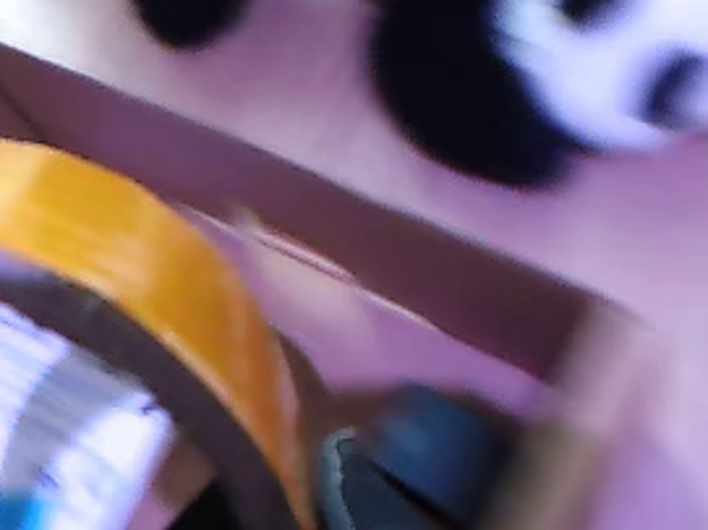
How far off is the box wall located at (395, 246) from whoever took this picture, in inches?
10.8 in
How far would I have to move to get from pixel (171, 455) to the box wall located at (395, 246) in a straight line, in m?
0.086 m
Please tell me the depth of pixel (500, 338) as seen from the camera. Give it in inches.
11.3 in
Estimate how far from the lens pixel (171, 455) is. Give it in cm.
30.7 cm
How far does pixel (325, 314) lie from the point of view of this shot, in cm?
31.7 cm
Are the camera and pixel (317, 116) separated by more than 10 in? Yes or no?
yes
